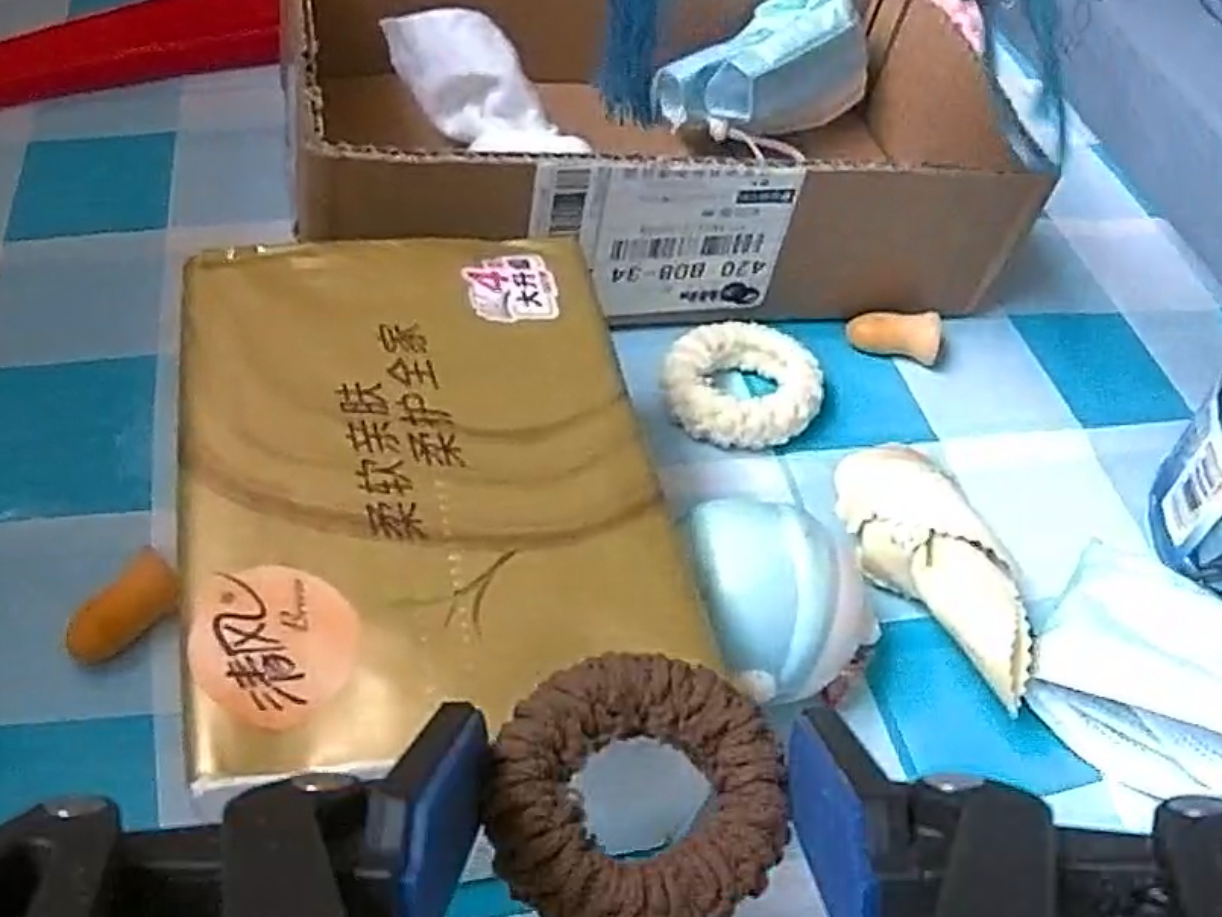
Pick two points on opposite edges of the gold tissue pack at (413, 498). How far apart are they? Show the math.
Actual size ≈ 9.1 cm
Endpoints: (178, 522), (654, 475)
Apparent size = √((654 - 178)² + (522 - 475)²) = 478 px
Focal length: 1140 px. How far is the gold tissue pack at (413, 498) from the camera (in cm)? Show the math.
Distance from the camera = focal length · actual size / apparent size = 1140 · 9.1 / 478 = 21.7 cm
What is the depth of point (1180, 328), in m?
0.400
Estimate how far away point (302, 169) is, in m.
0.264
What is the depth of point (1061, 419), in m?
0.350
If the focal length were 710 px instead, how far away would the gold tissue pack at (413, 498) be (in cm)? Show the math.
Distance from the camera = focal length · actual size / apparent size = 710 · 9.1 / 478 = 13.5 cm
